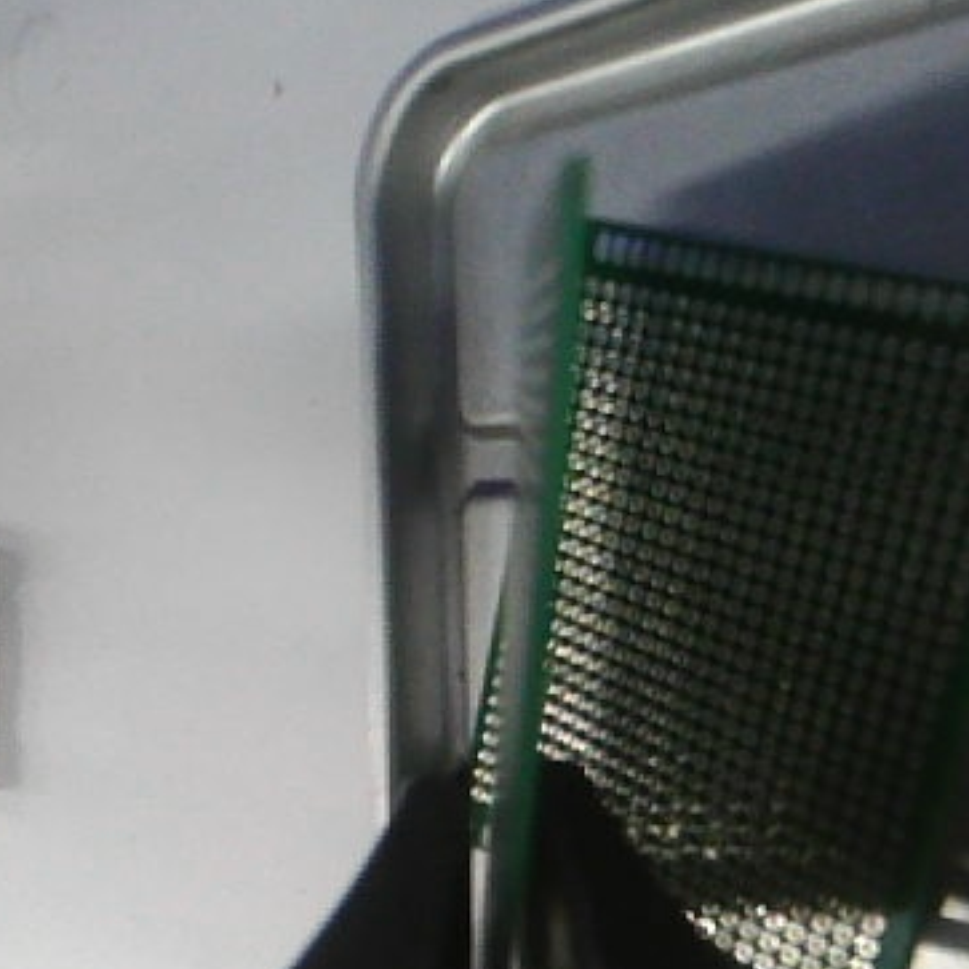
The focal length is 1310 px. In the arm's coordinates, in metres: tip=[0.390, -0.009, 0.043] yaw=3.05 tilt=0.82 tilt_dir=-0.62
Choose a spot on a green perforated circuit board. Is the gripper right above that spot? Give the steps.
Green perforated circuit board: at (799, 593)
Where the gripper would land: (740, 799)
Gap right in the picture ≈ 0.009 m
Gap up in the picture ≈ 0.023 m
Picture right, in the arm's axes = (cos(yaw), sin(yaw)) = (cos(3.05), sin(3.05)) = (-0.996, 0.091)
Picture up, in the arm's axes = (-sin(yaw), cos(yaw)) = (-0.091, -0.996)
Move = gap right × picture right + gap up × picture up = 0.009 × (-0.996, 0.091) + 0.023 × (-0.091, -0.996) = (-0.011, -0.022) m
New position = tip + move = (0.390, -0.009) + (-0.011, -0.022) = (0.379, -0.031) m
Distance to move = √((-0.011)² + (-0.022)²) = 0.025 m
Lined up (within 0.02 m)? 0.025 ≥ 0.02, so no
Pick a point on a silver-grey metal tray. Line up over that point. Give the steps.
Silver-grey metal tray: at (428, 300)
Where the gripper would land: (740, 799)
Gap right in the picture ≈ -0.045 m
Gap up in the picture ≈ 0.061 m
Picture right, in the arm's axes = (cos(yaw), sin(yaw)) = (cos(3.05), sin(3.05)) = (-0.996, 0.091)
Picture up, in the arm's axes = (-sin(yaw), cos(yaw)) = (-0.091, -0.996)
Move = gap right × picture right + gap up × picture up = -0.045 × (-0.996, 0.091) + 0.061 × (-0.091, -0.996) = (0.039, -0.065) m
New position = tip + move = (0.390, -0.009) + (0.039, -0.065) = (0.429, -0.074) m
Distance to move = √(0.039² + (-0.065)²) = 0.076 m
Lined up to begin with (within 0.02 m)? 0.076 ≥ 0.02, so no
